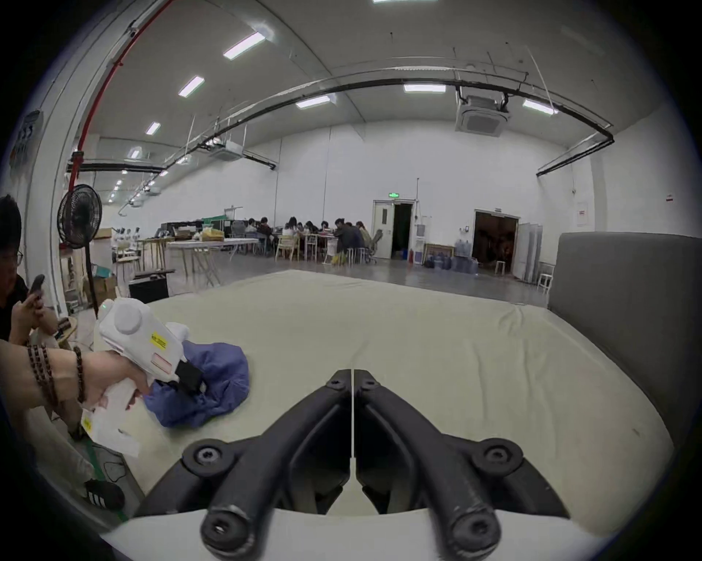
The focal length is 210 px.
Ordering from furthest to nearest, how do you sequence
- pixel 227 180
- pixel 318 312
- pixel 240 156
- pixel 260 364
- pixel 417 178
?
pixel 227 180 > pixel 417 178 > pixel 240 156 > pixel 318 312 > pixel 260 364

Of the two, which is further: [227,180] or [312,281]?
[227,180]

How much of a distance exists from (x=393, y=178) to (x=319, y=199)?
292.5 centimetres

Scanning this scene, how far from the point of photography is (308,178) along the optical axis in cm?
758.4

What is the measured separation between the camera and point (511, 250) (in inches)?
234.28

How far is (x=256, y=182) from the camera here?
8448mm

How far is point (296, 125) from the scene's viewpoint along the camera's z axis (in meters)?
6.606

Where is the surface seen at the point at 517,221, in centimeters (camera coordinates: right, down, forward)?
(565.4, -202.8, 539.5)

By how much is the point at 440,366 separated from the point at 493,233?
24.994ft

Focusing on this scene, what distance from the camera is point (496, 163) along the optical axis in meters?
5.159

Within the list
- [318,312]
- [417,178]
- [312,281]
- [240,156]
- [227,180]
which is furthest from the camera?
[227,180]

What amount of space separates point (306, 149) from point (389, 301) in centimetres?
864.0

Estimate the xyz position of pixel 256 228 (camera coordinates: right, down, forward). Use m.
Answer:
(-2.902, -1.613, 5.812)

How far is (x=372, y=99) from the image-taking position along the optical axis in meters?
4.961

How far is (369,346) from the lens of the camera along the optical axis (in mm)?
582

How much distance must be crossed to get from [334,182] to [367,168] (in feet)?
4.391

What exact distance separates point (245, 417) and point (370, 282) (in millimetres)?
1148

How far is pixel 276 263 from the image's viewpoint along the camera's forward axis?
493.6cm

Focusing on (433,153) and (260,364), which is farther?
(433,153)

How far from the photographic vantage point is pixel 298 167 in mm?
7613

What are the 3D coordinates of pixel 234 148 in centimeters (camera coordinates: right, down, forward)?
(-359.0, -407.2, 488.1)

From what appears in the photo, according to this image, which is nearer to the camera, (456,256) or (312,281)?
(312,281)

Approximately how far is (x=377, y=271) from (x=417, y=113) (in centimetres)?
573.4
